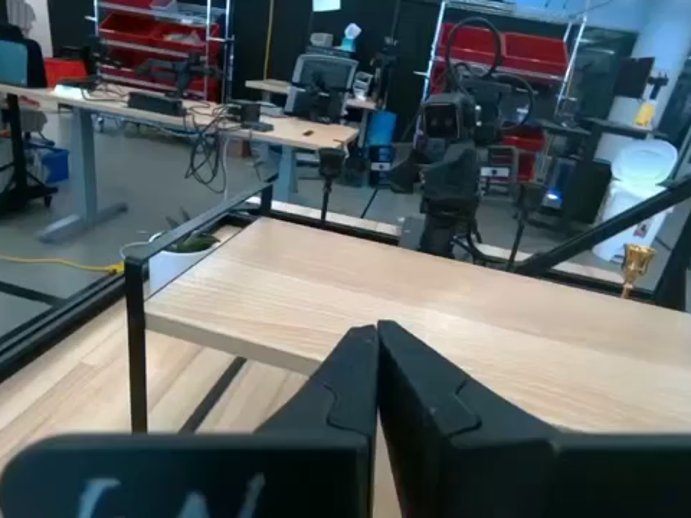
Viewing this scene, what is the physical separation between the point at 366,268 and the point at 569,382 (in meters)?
0.16

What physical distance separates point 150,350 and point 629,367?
1.336ft

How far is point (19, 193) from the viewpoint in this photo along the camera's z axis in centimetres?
272.4

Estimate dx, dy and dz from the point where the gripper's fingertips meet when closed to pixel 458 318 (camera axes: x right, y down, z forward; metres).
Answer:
(0.067, 0.020, 0.203)

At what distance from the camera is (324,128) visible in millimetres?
2430

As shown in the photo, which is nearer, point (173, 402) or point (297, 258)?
point (297, 258)

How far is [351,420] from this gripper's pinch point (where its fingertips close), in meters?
0.05

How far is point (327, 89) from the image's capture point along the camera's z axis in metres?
2.75

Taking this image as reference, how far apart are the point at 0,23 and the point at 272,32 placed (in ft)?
9.47

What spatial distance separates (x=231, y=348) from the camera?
0.26 metres

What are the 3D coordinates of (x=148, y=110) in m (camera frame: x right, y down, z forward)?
(-0.909, -0.689, 2.133)

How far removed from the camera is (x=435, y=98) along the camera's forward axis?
1.787ft

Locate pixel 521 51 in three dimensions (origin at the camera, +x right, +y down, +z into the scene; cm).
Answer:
(144.5, -170.6, 384.2)

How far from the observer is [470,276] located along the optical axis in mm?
380

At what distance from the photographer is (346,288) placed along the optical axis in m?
0.33

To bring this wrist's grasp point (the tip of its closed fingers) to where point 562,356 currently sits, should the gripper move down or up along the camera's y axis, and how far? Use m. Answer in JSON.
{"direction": "down", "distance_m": 0.040}

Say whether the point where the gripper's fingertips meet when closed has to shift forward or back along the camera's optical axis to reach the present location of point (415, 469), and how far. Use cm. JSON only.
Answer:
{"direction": "back", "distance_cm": 3.5}

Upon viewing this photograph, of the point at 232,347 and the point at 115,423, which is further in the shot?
the point at 115,423

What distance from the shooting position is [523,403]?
240 millimetres

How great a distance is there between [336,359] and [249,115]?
2.27 m

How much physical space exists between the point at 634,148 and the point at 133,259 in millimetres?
4186

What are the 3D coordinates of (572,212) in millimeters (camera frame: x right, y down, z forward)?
(1934, -399, 4002)

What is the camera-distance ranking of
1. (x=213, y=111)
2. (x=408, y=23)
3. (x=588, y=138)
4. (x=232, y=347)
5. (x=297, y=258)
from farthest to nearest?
(x=408, y=23), (x=588, y=138), (x=213, y=111), (x=297, y=258), (x=232, y=347)

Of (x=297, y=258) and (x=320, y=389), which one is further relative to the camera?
(x=297, y=258)

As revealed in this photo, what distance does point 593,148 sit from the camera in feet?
12.51

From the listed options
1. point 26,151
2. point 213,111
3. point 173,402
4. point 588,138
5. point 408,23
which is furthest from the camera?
point 408,23

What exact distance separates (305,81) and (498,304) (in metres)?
2.64
